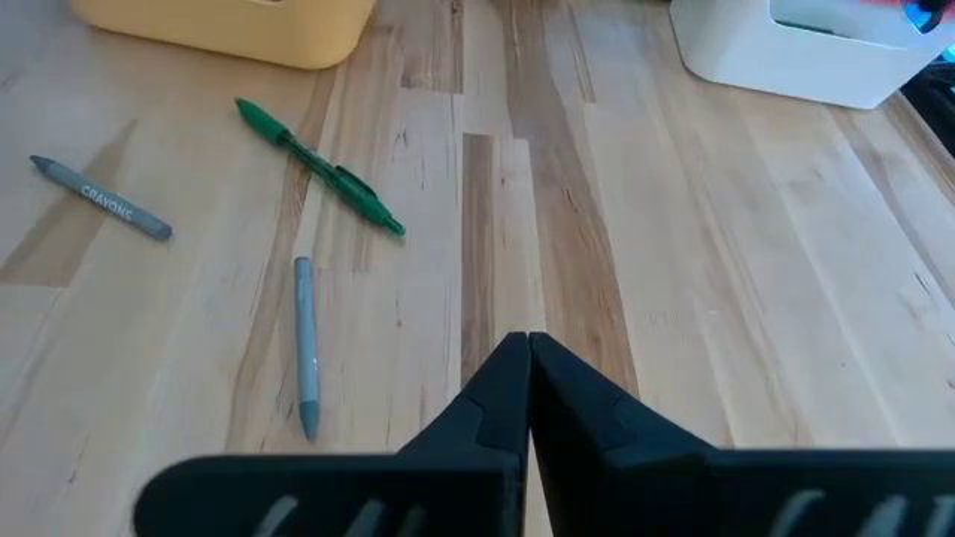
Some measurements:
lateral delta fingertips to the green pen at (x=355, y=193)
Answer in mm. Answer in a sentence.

The sideways correction needed to align the end effector with the green pen at (x=355, y=193) is 83 mm left.

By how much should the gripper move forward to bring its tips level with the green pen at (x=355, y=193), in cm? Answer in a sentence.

Along the tool axis, the green pen at (x=355, y=193) sits beyond the tool tip by 16.7 cm.

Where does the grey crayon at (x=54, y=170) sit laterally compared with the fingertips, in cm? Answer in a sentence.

In the left-right direction, the grey crayon at (x=54, y=170) is displaced from the claw by 23.3 cm left.

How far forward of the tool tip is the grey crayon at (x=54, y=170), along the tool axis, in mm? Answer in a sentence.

The approach-axis offset between the TCP and the grey crayon at (x=54, y=170) is 151 mm.

